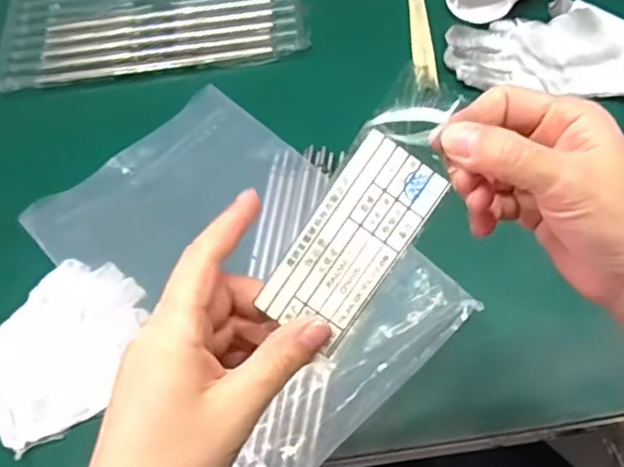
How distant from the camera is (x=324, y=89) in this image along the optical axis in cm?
59.1

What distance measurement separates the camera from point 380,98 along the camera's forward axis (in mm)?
575

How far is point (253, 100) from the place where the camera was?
59.2cm

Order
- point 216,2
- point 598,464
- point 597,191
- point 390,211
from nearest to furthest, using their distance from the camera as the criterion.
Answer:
point 597,191
point 390,211
point 598,464
point 216,2

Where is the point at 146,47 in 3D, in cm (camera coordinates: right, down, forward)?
(-14.9, -17.0, 64.2)

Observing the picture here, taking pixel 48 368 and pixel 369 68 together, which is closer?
pixel 48 368

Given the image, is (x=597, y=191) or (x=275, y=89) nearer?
(x=597, y=191)

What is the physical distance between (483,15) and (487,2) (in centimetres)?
1.7

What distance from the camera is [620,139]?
0.27m

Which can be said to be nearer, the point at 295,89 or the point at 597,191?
the point at 597,191

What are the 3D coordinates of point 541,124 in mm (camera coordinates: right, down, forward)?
(100, -48, 276)

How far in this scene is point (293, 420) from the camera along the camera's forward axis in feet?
1.42

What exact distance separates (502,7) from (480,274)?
0.794ft

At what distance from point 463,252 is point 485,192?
0.30m

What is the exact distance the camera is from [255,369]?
0.27m

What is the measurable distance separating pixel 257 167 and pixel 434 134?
292mm

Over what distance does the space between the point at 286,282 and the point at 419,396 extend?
317 mm

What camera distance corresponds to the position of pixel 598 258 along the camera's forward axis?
26.6cm

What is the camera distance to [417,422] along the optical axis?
56.3 centimetres

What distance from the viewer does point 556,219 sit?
26.3 cm

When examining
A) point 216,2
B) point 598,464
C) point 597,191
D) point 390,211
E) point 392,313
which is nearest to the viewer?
point 597,191

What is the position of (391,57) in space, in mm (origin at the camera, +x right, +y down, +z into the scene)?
(73, -158, 592)

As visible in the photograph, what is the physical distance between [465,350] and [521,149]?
34.7 centimetres
